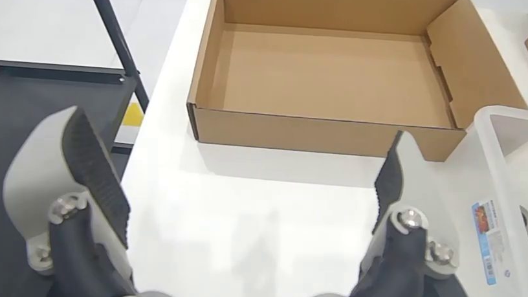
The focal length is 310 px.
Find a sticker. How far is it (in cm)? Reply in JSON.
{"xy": [496, 255], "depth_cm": 21.3}
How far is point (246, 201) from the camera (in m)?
0.306
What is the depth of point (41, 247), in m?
0.083
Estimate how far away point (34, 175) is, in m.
0.085
